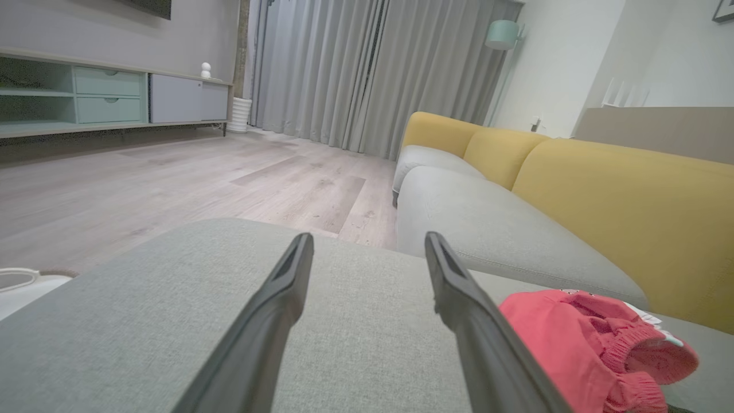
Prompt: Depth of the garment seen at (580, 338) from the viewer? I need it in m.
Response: 0.24

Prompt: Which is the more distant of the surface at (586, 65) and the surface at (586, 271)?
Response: surface at (586, 65)

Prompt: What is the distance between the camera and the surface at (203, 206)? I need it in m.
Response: 1.25

